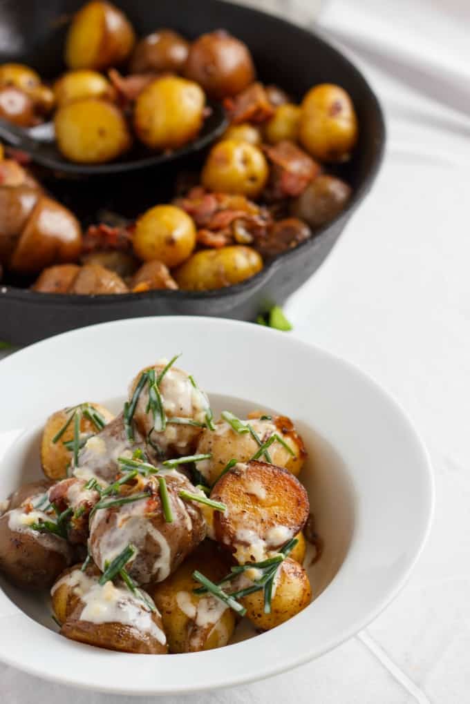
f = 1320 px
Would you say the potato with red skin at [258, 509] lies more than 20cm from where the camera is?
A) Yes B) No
A)

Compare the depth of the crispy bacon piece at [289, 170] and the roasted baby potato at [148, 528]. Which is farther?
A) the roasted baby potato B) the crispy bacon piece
B)

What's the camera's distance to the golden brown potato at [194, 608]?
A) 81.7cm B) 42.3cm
B)

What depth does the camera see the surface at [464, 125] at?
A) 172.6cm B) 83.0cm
B)

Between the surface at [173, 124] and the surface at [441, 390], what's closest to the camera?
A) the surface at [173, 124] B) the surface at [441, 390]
B)

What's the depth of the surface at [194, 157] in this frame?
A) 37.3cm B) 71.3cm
B)

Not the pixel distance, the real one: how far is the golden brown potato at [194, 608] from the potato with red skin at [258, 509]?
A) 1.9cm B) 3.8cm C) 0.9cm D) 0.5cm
B)

